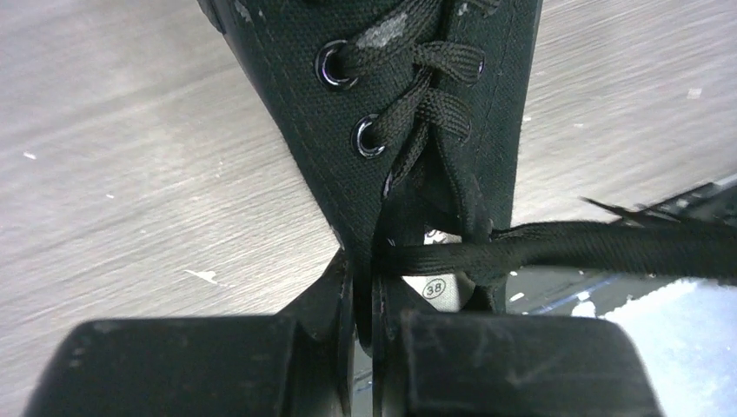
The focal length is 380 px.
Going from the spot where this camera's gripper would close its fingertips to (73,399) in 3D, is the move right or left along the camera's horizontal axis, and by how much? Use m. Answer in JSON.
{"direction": "left", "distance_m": 0.021}

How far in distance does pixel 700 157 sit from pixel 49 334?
564 millimetres

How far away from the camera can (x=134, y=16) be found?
0.672 feet

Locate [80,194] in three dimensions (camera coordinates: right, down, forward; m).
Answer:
(-0.182, -0.010, 0.235)

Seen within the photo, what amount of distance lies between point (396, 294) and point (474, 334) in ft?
0.207

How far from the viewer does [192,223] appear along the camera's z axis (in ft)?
0.853

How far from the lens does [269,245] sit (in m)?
0.281

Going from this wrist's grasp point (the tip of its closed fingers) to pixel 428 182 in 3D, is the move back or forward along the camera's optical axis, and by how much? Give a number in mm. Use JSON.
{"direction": "back", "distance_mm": 43}

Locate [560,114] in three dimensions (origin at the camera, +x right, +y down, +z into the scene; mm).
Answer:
(150, -75, 293)

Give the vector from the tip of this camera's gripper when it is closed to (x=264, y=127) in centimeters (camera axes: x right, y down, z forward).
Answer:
(-6.5, -7.2, 9.6)

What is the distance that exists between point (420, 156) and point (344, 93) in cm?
2.9

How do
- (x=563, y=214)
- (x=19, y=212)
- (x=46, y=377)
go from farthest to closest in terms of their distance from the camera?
(x=563, y=214) → (x=19, y=212) → (x=46, y=377)

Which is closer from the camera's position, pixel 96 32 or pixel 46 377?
pixel 46 377

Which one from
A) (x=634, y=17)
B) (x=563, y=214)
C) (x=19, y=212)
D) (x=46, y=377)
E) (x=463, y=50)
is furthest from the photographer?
(x=563, y=214)

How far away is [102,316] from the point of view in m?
0.272

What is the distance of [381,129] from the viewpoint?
9.0 centimetres

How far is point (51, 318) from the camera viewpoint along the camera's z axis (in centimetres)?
26.4

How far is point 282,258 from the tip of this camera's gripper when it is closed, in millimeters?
153

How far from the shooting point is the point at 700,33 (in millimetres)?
294

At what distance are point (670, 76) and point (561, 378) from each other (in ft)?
1.238

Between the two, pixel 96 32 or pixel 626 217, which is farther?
pixel 626 217

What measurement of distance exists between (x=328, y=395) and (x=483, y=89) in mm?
83

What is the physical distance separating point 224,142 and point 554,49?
9.52 inches

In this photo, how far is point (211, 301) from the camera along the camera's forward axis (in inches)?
11.37

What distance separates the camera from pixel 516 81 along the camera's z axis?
106mm

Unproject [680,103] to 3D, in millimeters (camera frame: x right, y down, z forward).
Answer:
(266, -90, 317)

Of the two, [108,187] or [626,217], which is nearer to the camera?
[108,187]
